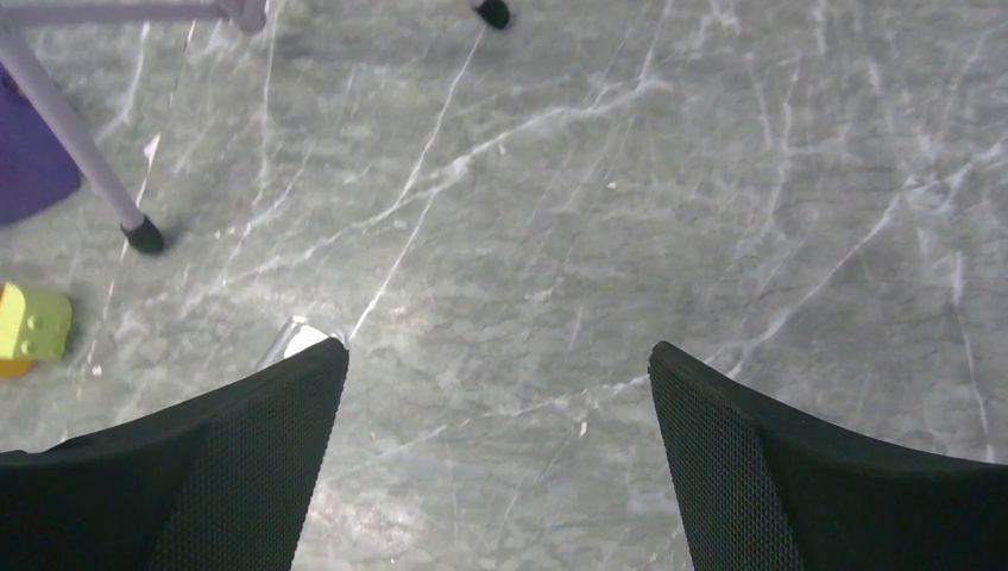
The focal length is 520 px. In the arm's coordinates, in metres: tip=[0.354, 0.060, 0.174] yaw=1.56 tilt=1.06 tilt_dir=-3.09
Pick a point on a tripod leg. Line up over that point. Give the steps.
Tripod leg: at (83, 155)
Spot straight below the gripper: (536, 364)
Error right in the image ≈ -0.262 m
Error up in the image ≈ 0.121 m
Image right, in the arm's axes = (cos(yaw), sin(yaw)) = (cos(1.56), sin(1.56)) = (0.011, 1.000)
Image up, in the arm's axes = (-sin(yaw), cos(yaw)) = (-1.000, 0.011)
Move = error right × image right + error up × image up = -0.262 × (0.011, 1.000) + 0.121 × (-1.000, 0.011) = (-0.124, -0.261) m
Target = tip + move = (0.354, 0.060) + (-0.124, -0.261) = (0.230, -0.201) m
Length of the move = √((-0.124)² + (-0.261)²) = 0.289 m
Lined up before moving (within 0.02 m)? 0.289 ≥ 0.02, so no
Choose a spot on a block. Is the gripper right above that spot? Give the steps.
Block: at (30, 324)
Spot straight below the gripper: (536, 364)
Error right in the image ≈ -0.325 m
Error up in the image ≈ 0.025 m
Image right, in the arm's axes = (cos(yaw), sin(yaw)) = (cos(1.56), sin(1.56)) = (0.011, 1.000)
Image up, in the arm's axes = (-sin(yaw), cos(yaw)) = (-1.000, 0.011)
Move = error right × image right + error up × image up = -0.325 × (0.011, 1.000) + 0.025 × (-1.000, 0.011) = (-0.029, -0.325) m
Target = tip + move = (0.354, 0.060) + (-0.029, -0.325) = (0.325, -0.265) m
Length of the move = √((-0.029)² + (-0.325)²) = 0.326 m
Lined up (within 0.02 m)? 0.326 ≥ 0.02, so no
